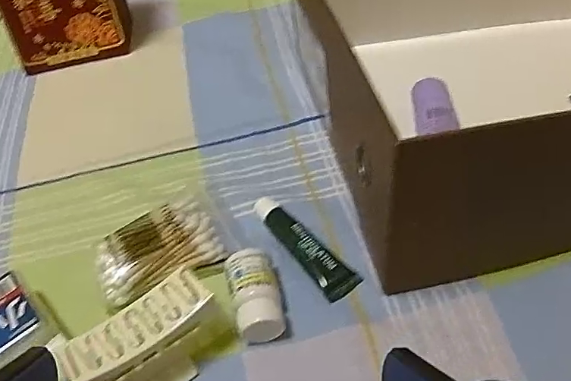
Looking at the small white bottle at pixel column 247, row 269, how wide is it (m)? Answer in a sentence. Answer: The small white bottle at pixel column 247, row 269 is approximately 0.025 meters in width.
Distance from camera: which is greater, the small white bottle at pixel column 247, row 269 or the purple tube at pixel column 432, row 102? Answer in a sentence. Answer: When the small white bottle at pixel column 247, row 269 and the purple tube at pixel column 432, row 102 are compared by camera distance, the farther is the purple tube.
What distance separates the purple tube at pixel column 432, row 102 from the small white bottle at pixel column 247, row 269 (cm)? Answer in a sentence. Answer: Between the purple tube at pixel column 432, row 102 and the small white bottle at pixel column 247, row 269, the distance is 18.0 centimeters.
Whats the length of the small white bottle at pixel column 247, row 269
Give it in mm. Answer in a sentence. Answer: The real-world length of the small white bottle at pixel column 247, row 269 comes to approximately 52 millimeters.
